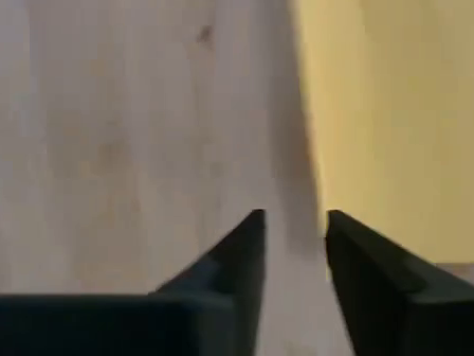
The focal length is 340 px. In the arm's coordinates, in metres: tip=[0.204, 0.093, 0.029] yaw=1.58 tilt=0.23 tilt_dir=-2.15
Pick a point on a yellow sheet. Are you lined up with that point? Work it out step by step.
Yellow sheet: at (453, 60)
Where the gripper would land: (311, 186)
Error right in the picture: about 0.052 m
Error up in the picture: about 0.054 m
Picture right, in the arm's axes = (cos(yaw), sin(yaw)) = (cos(1.58), sin(1.58)) = (-0.009, 1.000)
Picture up, in the arm's axes = (-sin(yaw), cos(yaw)) = (-1.000, -0.009)
Move = error right * picture right + error up * picture up = 0.052 * (-0.009, 1.000) + 0.054 * (-1.000, -0.009) = (-0.054, 0.052) m
Goal = tip + move = (0.204, 0.093) + (-0.054, 0.052) = (0.150, 0.145) m
Distance to move = sqrt((-0.054)^2 + 0.052^2) = 0.075 m
Lined up (within 0.02 m)? 0.075 >= 0.02, so no
